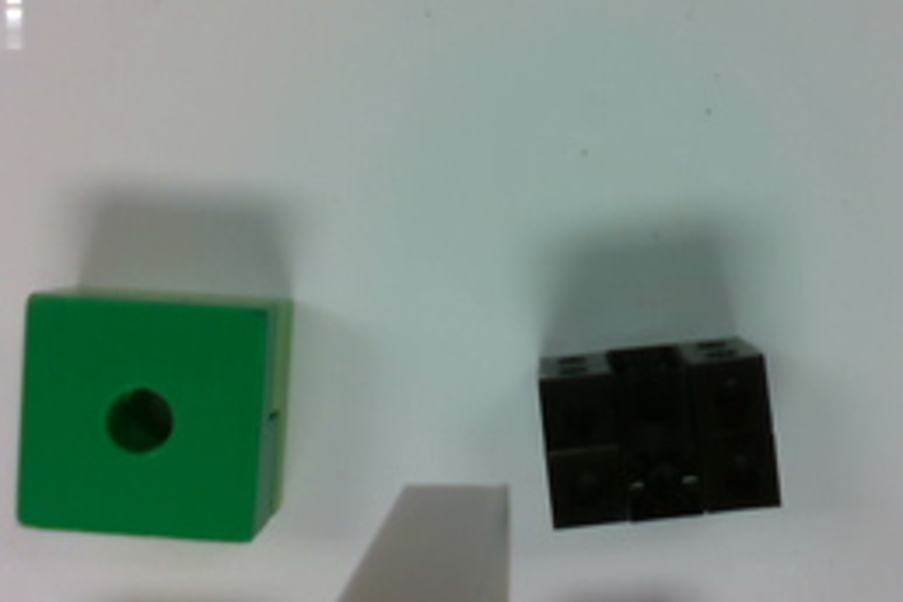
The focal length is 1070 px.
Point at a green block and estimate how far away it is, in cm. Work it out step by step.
Position in the image: (152, 393)
Edges: (147, 533), (159, 295)
Apparent size = sqrt((159 - 147)^2 + (533 - 295)^2) = 238 px
Physical size ≈ 6.0 cm
Distance from the camera = focal length * physical size / apparent size = 1070 * 6.0 / 238 = 27.0 cm
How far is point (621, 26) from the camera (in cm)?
29.9
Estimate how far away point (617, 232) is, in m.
0.302
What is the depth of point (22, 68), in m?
0.296
